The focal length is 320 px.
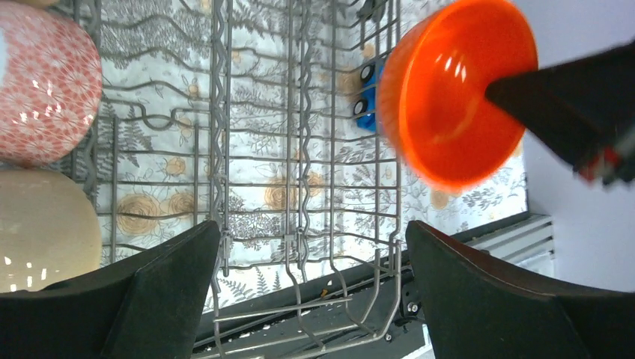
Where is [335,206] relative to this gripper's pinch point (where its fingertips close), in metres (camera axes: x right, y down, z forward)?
(0.022, 0.011, 0.256)

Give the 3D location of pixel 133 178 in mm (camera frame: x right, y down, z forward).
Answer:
(-175, -4, 301)

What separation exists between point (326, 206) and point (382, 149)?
115mm

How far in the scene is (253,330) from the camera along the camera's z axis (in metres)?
0.357

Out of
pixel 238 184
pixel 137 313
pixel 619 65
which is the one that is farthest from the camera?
pixel 238 184

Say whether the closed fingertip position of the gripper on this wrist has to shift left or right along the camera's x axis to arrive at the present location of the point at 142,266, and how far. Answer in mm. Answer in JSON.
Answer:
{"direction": "left", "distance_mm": 46}

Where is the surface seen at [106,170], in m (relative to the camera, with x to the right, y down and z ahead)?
(-0.194, -0.012, 0.291)

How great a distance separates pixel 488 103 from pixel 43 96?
0.952ft

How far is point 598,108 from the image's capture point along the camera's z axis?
17.1 centimetres

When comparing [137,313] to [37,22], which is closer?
[137,313]

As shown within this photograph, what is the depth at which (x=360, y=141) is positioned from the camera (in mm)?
424

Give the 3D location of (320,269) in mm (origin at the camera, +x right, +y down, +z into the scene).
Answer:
(1, 106, 395)

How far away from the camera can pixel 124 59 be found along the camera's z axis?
297mm

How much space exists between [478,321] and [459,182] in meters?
0.134

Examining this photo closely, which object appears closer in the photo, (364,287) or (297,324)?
(297,324)

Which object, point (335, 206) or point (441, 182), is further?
point (335, 206)

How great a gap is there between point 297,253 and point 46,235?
23.2 centimetres

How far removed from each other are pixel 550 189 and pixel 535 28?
312 mm

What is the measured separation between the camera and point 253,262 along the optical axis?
0.356 metres

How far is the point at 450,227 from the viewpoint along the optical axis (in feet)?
1.664

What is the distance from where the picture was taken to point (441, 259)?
10.8cm

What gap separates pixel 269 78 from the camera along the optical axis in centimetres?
36.4

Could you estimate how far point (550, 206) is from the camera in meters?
0.645

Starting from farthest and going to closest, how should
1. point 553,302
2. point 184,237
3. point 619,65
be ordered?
point 619,65 → point 184,237 → point 553,302

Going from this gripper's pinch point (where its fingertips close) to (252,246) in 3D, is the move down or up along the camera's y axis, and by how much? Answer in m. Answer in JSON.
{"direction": "down", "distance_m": 0.051}

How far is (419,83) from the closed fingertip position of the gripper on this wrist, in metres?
0.125

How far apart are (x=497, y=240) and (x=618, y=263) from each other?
22.4 centimetres
